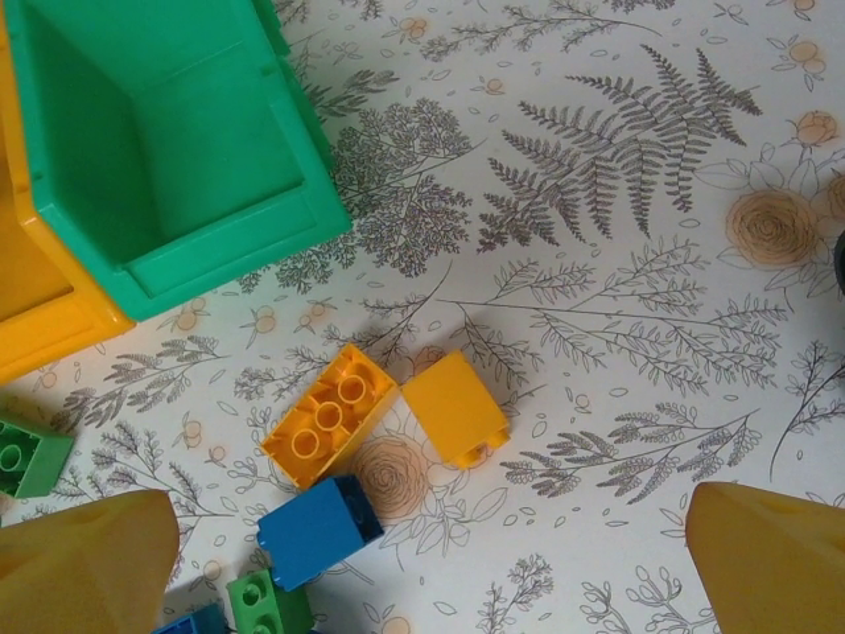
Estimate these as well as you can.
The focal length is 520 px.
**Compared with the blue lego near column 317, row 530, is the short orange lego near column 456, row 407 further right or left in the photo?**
right

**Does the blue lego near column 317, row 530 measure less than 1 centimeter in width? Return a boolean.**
false

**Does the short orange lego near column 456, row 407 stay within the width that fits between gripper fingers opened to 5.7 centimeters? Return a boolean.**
true

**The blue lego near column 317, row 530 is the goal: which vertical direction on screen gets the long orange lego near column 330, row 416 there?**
down

